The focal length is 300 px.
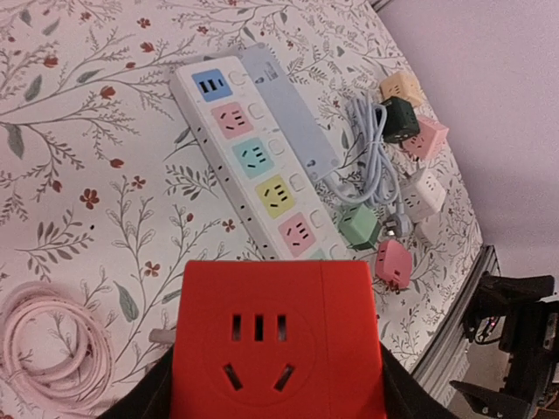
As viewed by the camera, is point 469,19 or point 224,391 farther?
point 469,19

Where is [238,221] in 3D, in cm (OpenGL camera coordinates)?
(-3.6, -1.5, -28.5)

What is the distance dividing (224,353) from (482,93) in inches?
30.60

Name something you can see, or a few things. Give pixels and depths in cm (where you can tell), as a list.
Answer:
- coiled pink cord (48,349)
- red cube socket (279,340): 7.6 cm
- coiled cable (376,157)

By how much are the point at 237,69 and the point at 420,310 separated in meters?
0.426

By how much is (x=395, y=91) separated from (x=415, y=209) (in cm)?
21.6

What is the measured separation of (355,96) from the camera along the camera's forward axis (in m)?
0.449

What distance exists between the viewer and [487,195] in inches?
25.34

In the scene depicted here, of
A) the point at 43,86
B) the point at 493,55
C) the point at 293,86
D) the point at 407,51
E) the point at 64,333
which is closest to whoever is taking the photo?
the point at 64,333

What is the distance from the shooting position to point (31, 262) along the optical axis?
0.575ft

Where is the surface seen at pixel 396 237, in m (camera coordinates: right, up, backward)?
(0.178, -0.048, -0.416)

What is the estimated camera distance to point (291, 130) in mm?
310

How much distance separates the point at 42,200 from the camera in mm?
190

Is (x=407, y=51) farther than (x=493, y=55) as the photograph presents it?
Yes

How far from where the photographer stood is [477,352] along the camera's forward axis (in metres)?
0.507

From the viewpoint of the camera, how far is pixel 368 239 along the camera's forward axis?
33.9 centimetres

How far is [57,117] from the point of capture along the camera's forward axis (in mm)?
208
